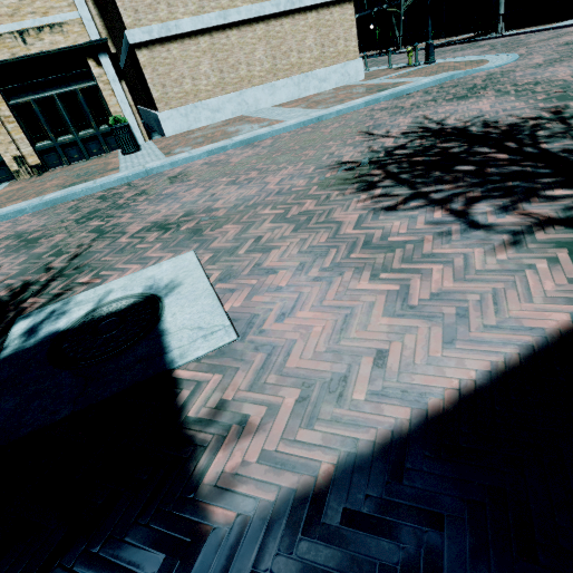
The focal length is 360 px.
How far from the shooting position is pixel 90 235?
6.07 m

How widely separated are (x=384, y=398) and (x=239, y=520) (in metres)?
1.00

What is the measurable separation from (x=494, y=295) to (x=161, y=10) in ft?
49.7

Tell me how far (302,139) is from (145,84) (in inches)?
372

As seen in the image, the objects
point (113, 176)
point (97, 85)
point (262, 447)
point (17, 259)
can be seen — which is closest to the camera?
point (262, 447)

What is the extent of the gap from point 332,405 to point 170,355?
1.44 meters

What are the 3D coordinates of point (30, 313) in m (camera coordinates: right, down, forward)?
(-2.86, 0.30, 4.13)

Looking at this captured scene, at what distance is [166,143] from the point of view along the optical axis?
12.7 metres

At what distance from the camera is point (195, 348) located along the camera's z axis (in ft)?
9.56

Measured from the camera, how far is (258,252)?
411 centimetres

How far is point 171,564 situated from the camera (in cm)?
167

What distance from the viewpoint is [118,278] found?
440 centimetres

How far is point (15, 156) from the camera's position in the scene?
41.6 ft

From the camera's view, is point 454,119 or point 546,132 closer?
point 546,132

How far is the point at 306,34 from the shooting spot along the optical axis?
1461 cm

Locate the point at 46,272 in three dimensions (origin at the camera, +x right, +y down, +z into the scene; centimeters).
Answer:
(-335, -20, 512)

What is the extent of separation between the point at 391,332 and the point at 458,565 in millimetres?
1379

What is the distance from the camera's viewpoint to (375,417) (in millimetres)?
2018

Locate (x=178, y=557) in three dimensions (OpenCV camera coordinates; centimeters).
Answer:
(-49, 125, 168)

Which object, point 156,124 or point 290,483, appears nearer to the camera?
point 290,483

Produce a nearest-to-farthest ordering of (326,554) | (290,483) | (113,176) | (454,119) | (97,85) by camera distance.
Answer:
(326,554), (290,483), (454,119), (113,176), (97,85)

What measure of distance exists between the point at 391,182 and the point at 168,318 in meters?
3.53
